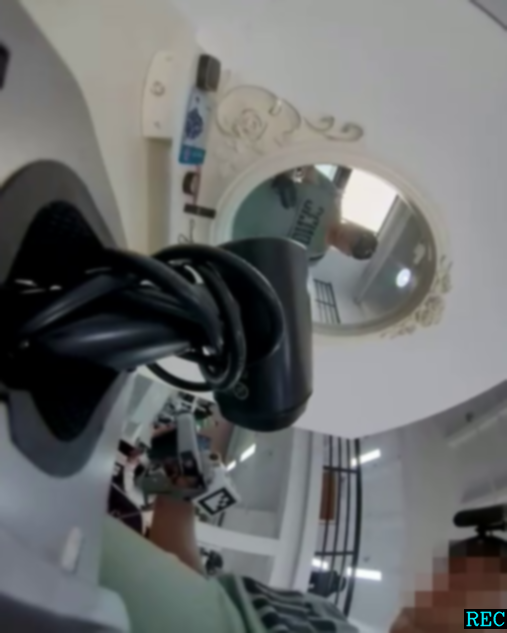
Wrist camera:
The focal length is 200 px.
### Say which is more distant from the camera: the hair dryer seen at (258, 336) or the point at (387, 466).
the point at (387, 466)

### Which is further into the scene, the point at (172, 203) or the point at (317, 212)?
the point at (317, 212)

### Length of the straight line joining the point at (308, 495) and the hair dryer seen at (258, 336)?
approx. 124.6 inches

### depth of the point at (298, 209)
approx. 18.5 inches

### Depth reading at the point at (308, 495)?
approx. 85.0 inches

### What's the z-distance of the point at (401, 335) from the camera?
approx. 23.5 inches

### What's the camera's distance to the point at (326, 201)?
approx. 17.6 inches

